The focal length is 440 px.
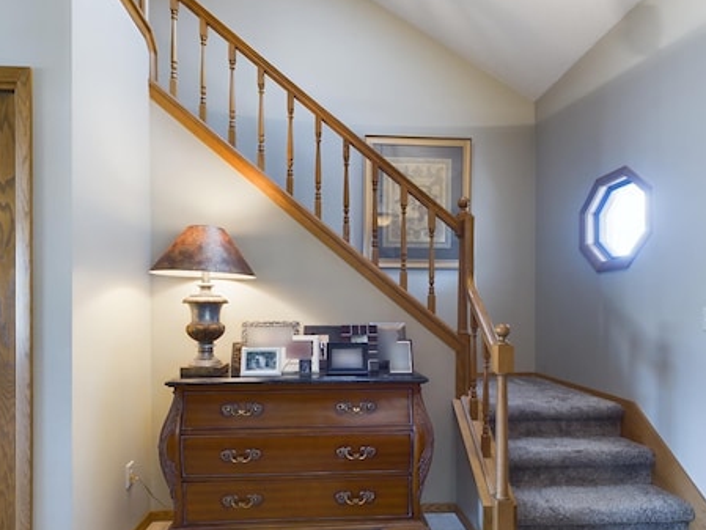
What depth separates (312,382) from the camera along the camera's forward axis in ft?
6.54

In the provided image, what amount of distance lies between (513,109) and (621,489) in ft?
9.67

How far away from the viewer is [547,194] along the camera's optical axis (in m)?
3.60

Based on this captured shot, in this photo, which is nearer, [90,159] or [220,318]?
[90,159]

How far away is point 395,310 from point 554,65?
2.31m

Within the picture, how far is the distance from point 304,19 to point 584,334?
128 inches

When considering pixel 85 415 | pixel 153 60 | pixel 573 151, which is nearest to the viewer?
pixel 85 415

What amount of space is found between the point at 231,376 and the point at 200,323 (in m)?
0.31

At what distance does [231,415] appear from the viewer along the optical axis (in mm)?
1950

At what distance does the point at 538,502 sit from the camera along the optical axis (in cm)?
213

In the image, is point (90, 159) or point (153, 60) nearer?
point (90, 159)

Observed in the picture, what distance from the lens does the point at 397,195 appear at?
11.9 feet

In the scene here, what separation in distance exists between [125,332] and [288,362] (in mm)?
810

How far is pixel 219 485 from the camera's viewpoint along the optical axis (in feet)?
6.26

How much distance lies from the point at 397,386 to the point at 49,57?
197cm

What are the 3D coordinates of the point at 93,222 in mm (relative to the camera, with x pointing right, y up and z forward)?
(-1097, 173, 1833)

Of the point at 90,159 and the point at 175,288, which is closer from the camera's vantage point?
the point at 90,159

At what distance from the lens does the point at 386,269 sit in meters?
3.57

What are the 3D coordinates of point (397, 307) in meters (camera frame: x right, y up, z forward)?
(0.25, -0.25, 2.52)

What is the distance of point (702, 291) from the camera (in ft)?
7.12

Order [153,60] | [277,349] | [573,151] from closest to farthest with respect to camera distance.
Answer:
[277,349] < [153,60] < [573,151]

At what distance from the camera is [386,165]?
2689mm

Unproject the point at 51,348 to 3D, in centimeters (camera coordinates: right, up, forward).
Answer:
(-116, -32, 162)
